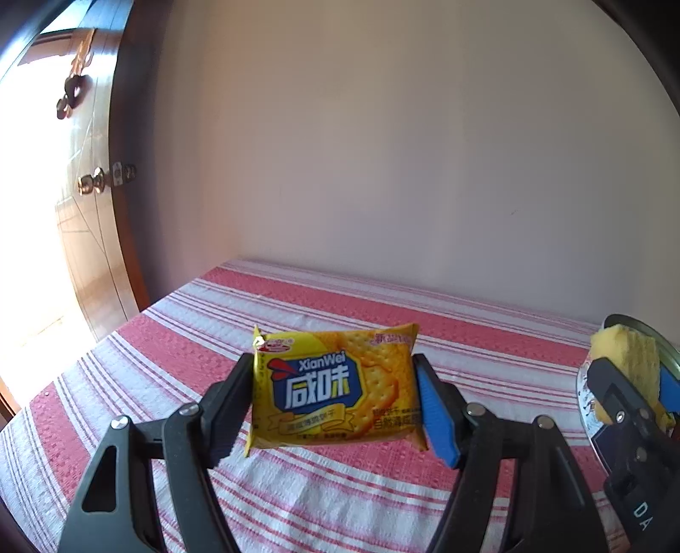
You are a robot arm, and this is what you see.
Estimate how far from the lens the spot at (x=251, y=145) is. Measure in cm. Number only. 37.9
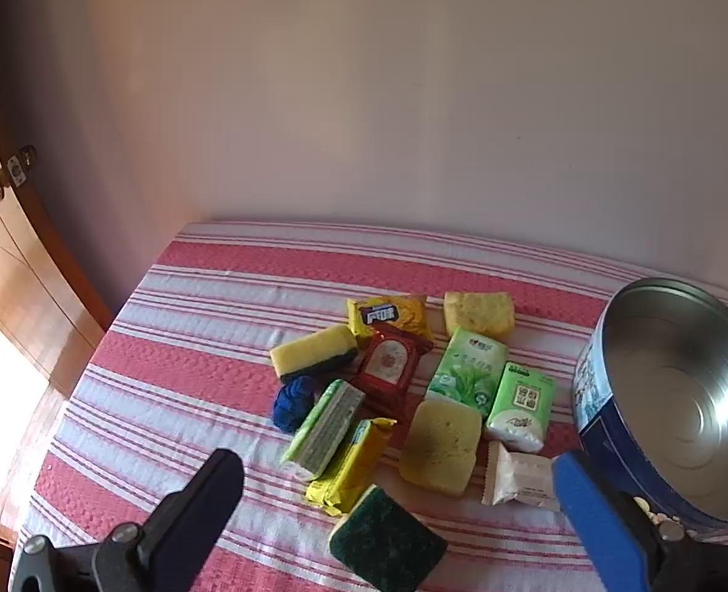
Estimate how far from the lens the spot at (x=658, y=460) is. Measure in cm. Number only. 23.6
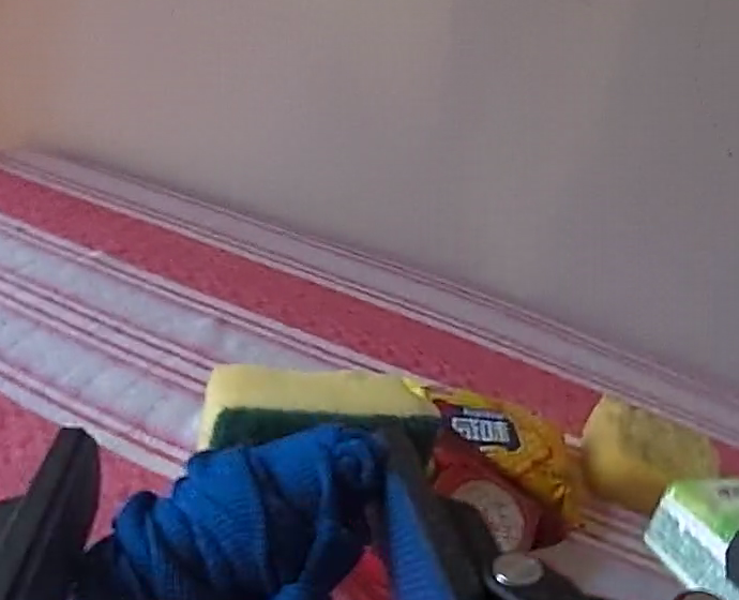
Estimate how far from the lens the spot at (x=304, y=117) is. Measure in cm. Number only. 40.9
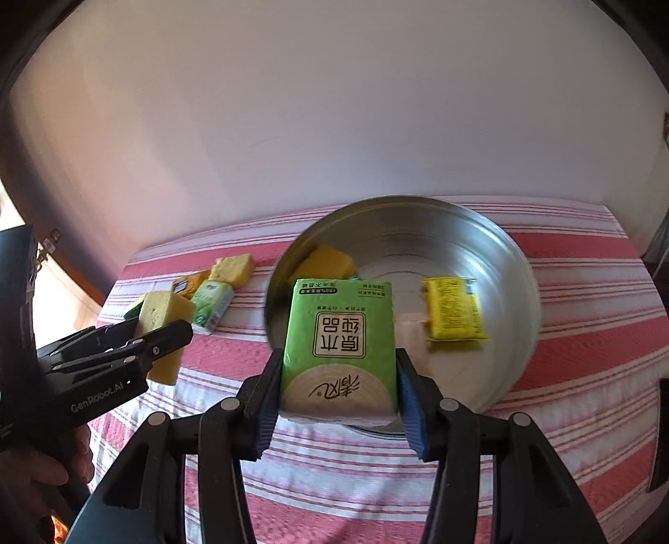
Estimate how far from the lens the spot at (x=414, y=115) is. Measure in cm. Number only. 27.9
